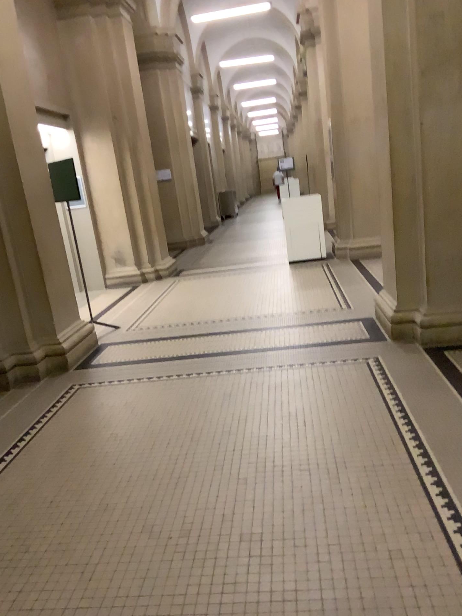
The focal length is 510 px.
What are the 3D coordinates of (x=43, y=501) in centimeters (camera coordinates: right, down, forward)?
(-93, 96, 255)

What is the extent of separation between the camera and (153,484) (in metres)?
2.56

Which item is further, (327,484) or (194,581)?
(327,484)

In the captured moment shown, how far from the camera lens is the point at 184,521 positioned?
7.39 ft

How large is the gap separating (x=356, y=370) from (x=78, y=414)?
1956 millimetres

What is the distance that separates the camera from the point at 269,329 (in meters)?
4.73

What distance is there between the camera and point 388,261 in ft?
14.1

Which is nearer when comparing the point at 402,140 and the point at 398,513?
the point at 398,513

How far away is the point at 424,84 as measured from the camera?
3.59 metres

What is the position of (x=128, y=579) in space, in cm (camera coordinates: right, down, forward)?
(-39, 104, 196)

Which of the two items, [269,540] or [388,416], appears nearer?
[269,540]

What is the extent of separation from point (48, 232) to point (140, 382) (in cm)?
166

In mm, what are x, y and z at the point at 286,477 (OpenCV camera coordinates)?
(267, 817, 2472)

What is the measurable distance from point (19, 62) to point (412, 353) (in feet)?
12.5

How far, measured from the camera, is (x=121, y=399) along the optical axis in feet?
12.0

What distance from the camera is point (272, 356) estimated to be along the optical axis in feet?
13.3

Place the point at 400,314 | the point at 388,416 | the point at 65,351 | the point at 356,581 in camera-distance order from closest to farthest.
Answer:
the point at 356,581 < the point at 388,416 < the point at 400,314 < the point at 65,351

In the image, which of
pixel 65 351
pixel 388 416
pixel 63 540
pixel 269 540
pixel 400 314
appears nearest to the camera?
pixel 269 540

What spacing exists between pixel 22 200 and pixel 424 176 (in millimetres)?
3185

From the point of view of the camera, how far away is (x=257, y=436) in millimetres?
2898

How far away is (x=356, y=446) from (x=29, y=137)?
11.6 feet

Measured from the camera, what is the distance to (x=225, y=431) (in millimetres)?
2999

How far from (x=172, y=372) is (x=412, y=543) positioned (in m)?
2.41
